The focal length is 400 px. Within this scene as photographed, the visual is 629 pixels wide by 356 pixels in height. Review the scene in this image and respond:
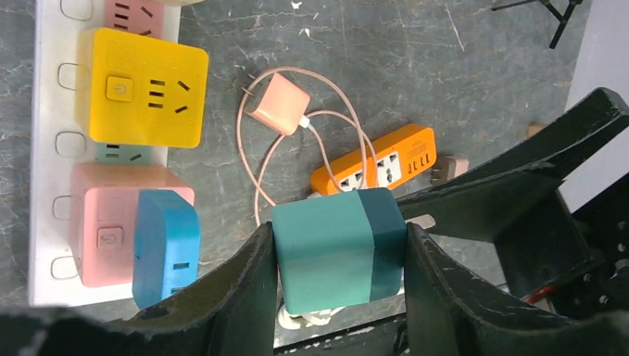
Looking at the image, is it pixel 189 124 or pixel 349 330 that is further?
pixel 349 330

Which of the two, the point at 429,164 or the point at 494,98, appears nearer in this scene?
the point at 429,164

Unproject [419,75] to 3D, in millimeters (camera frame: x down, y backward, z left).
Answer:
(-122, -471, -126)

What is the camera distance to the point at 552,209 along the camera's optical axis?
7.53 inches

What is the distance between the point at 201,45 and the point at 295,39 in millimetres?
88

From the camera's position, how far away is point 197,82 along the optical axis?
0.242 metres

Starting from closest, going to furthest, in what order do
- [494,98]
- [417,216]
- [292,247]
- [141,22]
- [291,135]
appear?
[292,247], [417,216], [141,22], [291,135], [494,98]

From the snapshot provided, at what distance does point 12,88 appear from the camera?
0.880 feet

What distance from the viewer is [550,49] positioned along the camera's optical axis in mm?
634

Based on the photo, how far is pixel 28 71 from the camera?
27.0cm

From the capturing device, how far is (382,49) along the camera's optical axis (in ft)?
1.411

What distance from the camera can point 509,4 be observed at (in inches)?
20.61

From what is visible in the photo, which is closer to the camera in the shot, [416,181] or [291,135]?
[291,135]

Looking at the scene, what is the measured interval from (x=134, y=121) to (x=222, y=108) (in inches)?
4.88

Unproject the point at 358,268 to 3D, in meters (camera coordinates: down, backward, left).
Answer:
(0.031, -0.137, -0.016)

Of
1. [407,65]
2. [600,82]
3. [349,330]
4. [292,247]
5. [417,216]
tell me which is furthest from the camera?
[600,82]

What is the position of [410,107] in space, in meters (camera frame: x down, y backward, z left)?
(-0.085, -0.475, -0.117)

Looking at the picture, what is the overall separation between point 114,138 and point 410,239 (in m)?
0.175

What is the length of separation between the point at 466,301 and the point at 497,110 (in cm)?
57.9

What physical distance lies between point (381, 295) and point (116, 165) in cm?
20.8

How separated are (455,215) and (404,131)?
27.0 centimetres

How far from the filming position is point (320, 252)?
0.130m

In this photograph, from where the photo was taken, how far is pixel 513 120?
618mm
